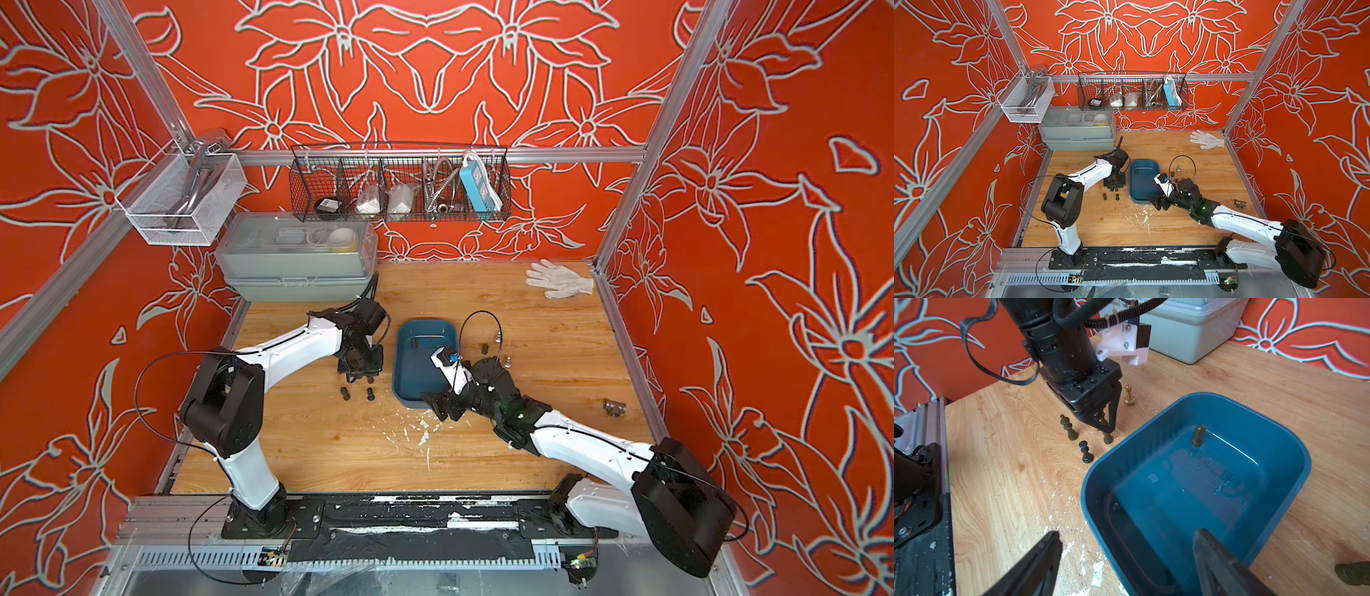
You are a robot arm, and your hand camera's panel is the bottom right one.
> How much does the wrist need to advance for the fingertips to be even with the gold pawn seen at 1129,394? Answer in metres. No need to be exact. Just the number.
0.31
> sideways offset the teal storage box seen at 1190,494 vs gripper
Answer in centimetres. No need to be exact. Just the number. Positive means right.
9
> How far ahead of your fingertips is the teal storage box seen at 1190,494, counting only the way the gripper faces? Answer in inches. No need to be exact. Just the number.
5
